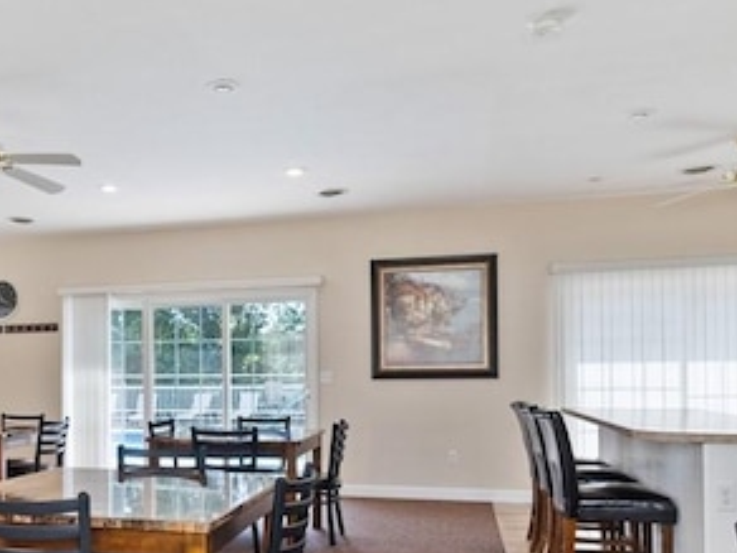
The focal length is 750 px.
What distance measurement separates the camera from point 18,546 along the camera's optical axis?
2.17 meters

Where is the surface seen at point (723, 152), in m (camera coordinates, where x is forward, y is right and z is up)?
(5.96, 2.38, 0.81)

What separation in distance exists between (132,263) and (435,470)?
371 cm

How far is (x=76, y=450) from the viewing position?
7492 millimetres

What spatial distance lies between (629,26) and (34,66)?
2768 millimetres

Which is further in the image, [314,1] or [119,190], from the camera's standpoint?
[119,190]

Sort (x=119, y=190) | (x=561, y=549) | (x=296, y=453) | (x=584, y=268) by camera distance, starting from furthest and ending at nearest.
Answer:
(x=584, y=268) > (x=119, y=190) > (x=296, y=453) > (x=561, y=549)

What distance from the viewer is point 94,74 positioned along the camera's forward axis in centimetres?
379

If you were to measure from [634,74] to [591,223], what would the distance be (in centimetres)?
299

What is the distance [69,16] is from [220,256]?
452 cm

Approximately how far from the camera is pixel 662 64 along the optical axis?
4.27 meters

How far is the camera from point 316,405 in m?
7.33

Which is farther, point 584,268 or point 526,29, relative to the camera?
point 584,268

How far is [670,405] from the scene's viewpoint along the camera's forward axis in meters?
6.96

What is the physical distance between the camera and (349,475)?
23.7ft

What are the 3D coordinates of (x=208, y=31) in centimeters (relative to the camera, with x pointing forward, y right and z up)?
(345, -74, 109)

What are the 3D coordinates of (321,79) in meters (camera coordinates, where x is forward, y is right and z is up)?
(4.11, -0.27, 1.01)

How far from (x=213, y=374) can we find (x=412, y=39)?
4654 mm

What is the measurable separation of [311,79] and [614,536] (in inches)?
123

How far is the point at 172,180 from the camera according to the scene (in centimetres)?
581

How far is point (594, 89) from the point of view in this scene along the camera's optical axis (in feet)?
14.9

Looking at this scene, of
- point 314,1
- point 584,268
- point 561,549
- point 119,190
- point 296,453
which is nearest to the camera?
point 314,1

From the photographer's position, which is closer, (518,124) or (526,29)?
(526,29)
